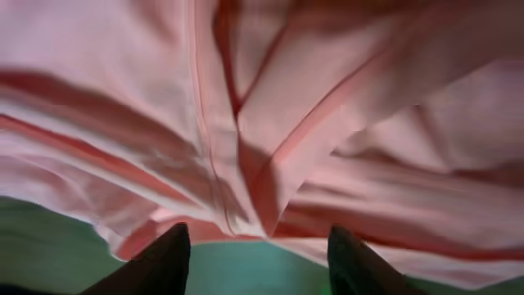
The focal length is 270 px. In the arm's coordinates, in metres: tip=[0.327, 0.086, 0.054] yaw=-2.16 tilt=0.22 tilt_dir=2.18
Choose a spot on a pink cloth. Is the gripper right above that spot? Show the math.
Pink cloth: at (277, 119)
Where the gripper would land: (267, 156)
Gap right in the image ≈ 0.004 m
Gap up in the image ≈ 0.023 m
Image right, in the arm's axes = (cos(yaw), sin(yaw)) = (cos(-2.16), sin(-2.16)) = (-0.556, -0.831)
Image up, in the arm's axes = (-sin(yaw), cos(yaw)) = (0.831, -0.556)
Move = gap right × image right + gap up × image up = 0.004 × (-0.556, -0.831) + 0.023 × (0.831, -0.556) = (0.017, -0.016) m
Target = tip + move = (0.327, 0.086) + (0.017, -0.016) = (0.344, 0.070) m
Distance to move = √(0.017² + (-0.016)²) = 0.023 m
Lined up (within 0.02 m)? 0.023 ≥ 0.02, so no
